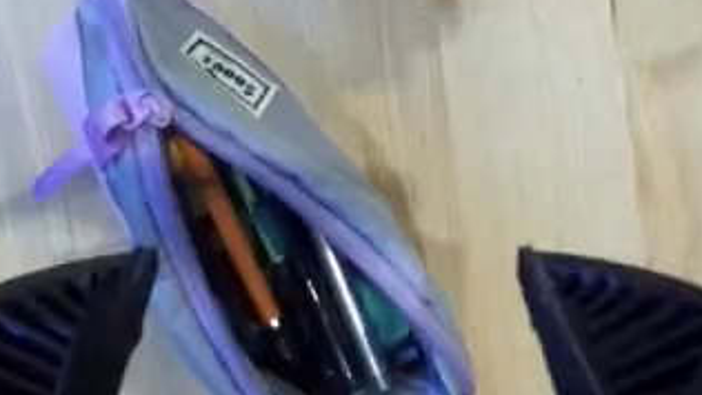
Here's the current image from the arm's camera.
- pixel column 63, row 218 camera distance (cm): 36
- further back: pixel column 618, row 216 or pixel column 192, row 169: pixel column 618, row 216
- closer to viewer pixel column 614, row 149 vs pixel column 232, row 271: pixel column 232, row 271
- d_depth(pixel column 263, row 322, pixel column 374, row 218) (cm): 5
